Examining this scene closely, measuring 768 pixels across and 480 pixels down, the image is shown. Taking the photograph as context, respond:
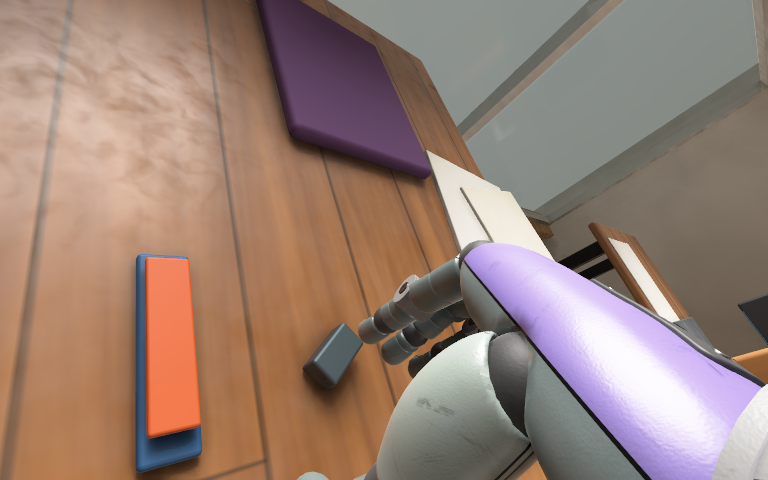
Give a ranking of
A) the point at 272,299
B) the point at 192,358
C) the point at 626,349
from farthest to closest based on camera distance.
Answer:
1. the point at 272,299
2. the point at 192,358
3. the point at 626,349

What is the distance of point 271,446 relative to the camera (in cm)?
24.1

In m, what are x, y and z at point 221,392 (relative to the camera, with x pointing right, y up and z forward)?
(-0.105, -0.099, 0.239)

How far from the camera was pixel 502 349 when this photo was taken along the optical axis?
79 millimetres

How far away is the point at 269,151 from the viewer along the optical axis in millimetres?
390

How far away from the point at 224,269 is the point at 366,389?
0.497 feet

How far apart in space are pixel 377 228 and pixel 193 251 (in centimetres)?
21.1

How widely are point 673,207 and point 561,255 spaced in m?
0.693

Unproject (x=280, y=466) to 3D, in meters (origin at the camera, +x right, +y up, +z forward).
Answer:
(-0.067, -0.146, 0.238)

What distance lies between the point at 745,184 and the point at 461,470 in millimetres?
2683

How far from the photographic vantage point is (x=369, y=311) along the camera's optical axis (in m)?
0.359

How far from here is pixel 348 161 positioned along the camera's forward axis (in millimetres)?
475

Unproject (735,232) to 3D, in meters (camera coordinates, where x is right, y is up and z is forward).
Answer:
(1.865, 0.040, 1.958)

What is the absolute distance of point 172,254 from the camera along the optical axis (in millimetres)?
267

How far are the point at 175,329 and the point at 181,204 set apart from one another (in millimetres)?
112

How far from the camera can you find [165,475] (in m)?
0.200

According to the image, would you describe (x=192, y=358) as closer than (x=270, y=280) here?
Yes

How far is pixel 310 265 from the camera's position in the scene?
34.3 centimetres

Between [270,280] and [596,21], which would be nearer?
[270,280]

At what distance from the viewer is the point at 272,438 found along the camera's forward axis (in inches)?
9.59

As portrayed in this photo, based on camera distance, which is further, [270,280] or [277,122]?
[277,122]

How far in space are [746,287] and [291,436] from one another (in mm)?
2551

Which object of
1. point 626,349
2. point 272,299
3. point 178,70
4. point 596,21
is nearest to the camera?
point 626,349
